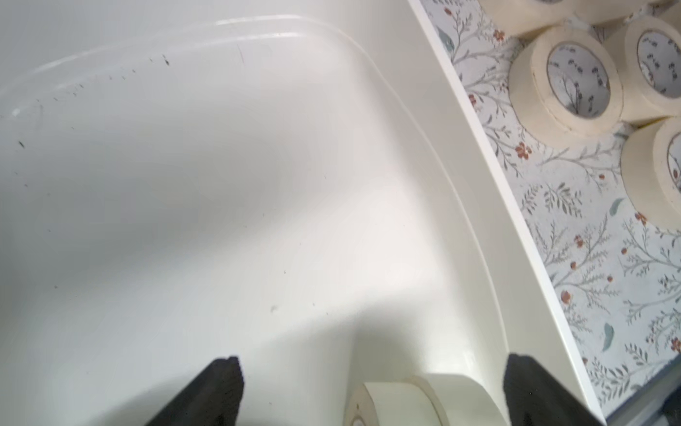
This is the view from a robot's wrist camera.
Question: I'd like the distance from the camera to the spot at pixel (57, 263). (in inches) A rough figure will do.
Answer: about 9in

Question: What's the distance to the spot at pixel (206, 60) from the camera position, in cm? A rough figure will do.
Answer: about 27cm

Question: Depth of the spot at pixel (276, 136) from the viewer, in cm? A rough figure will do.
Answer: about 28cm

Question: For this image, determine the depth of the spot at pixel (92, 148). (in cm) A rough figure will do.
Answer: about 25cm

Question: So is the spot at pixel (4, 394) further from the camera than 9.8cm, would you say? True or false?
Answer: true

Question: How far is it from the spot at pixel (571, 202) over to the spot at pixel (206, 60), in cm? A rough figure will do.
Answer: about 37cm

